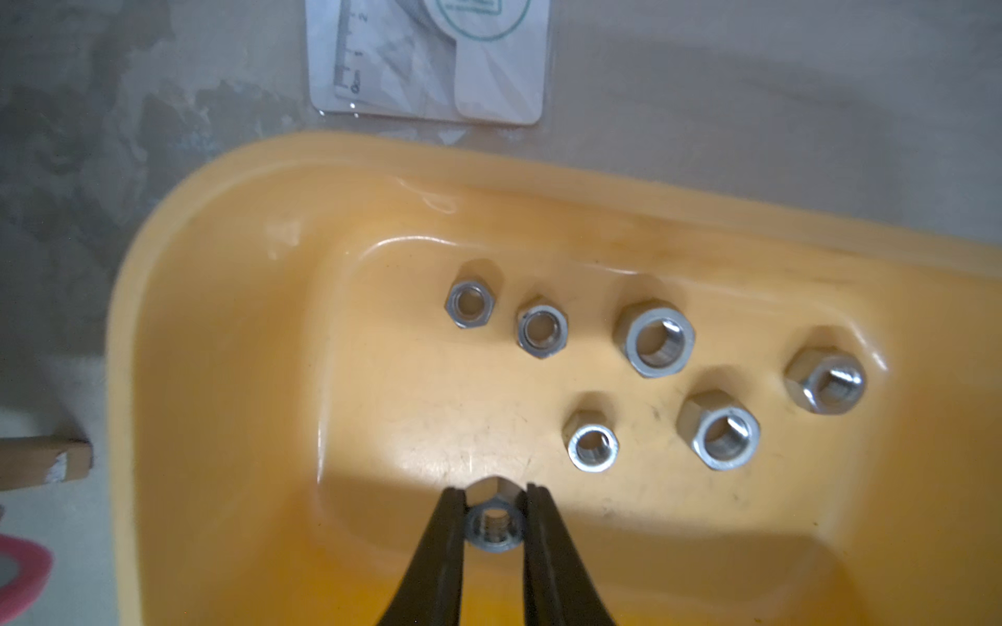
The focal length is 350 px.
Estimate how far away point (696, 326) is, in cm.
13.5
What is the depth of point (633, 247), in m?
0.13
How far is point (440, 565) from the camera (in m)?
0.07
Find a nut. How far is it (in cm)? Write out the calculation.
Location: (826, 376)
Edges: (825, 348), (825, 413)
Apparent size = 413 - 348 = 65 px
Real size: about 2.3 cm
Distance = focal length * real size / apparent size = 350 * 2.3 / 65 = 12.4 cm
